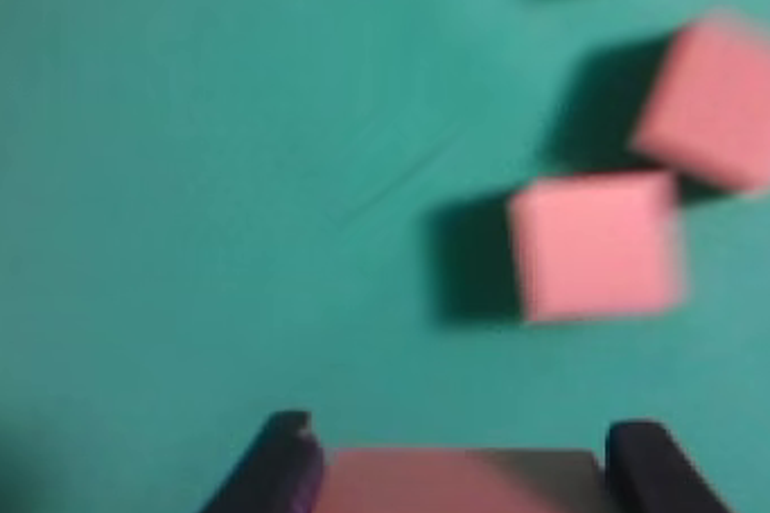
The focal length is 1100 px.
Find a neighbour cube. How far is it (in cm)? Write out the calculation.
Position in the image: (597, 251)
Edges: (515, 253), (675, 239)
Span in the image = √((675 − 515)² + (253 − 239)²) = 161 px
True span ≈ 3.4 cm
Distance from the camera = focal length × true span ÷ span in the image = 1100 × 3.4 ÷ 161 = 23.2 cm
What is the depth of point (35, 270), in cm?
28.4
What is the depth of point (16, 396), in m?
0.28
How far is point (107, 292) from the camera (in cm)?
28.1
